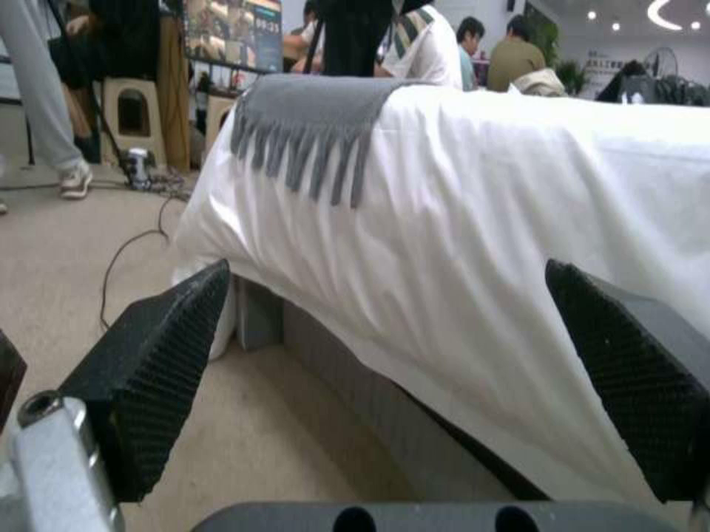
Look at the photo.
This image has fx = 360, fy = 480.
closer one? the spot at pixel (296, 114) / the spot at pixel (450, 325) spot at pixel (450, 325)
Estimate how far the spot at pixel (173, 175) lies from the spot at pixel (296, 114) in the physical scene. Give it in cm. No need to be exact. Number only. 202
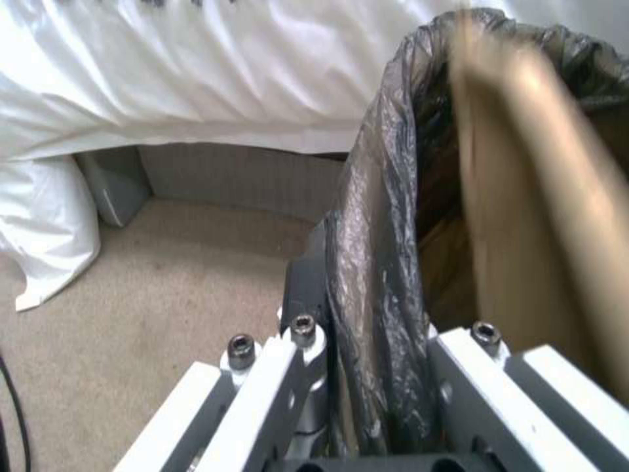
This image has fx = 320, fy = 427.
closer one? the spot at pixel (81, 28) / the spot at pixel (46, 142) spot at pixel (81, 28)
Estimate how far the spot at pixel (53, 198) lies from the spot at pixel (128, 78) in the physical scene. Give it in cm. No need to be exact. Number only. 27
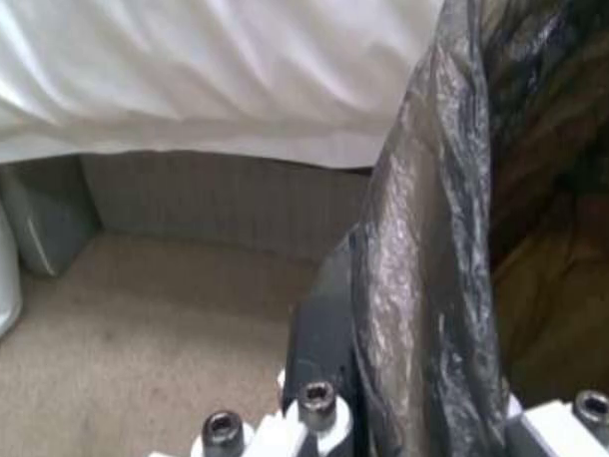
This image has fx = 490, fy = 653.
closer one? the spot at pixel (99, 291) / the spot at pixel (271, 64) spot at pixel (271, 64)
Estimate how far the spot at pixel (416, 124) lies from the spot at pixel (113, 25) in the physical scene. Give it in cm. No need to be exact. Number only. 48
